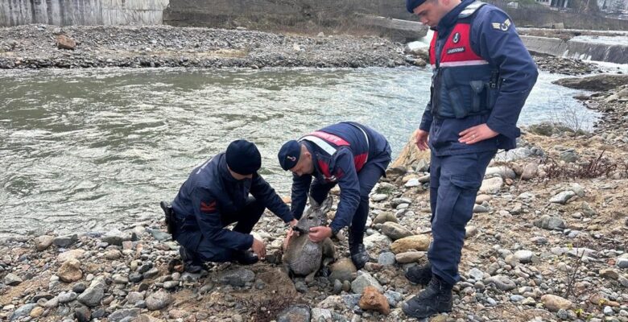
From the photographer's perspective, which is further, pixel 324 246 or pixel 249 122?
pixel 249 122

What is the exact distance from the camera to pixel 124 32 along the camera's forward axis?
77.9 feet

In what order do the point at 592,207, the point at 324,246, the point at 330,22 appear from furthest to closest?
the point at 330,22 → the point at 592,207 → the point at 324,246

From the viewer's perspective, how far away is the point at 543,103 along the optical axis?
1627cm

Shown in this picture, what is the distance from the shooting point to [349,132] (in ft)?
13.0

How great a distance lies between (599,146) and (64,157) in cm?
959

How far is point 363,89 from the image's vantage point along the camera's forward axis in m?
17.5

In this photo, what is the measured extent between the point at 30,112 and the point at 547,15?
2365 inches

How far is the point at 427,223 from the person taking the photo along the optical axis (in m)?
5.09

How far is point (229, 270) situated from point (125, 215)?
2926 millimetres

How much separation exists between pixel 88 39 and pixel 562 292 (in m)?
23.2

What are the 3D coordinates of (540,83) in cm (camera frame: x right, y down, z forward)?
(1029, -353, 2119)

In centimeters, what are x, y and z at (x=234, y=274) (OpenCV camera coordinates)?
(-64, 93, 379)

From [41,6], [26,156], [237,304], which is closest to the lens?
[237,304]

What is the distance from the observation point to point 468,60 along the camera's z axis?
9.64 ft

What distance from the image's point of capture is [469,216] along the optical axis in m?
3.05

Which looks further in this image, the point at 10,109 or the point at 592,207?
the point at 10,109

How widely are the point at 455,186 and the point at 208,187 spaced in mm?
1784

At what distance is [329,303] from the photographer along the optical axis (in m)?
3.41

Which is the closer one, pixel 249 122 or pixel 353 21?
pixel 249 122

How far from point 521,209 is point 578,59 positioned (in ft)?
96.2

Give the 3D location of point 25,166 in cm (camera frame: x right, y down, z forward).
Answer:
(-487, 9, 788)

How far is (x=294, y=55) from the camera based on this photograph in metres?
24.5
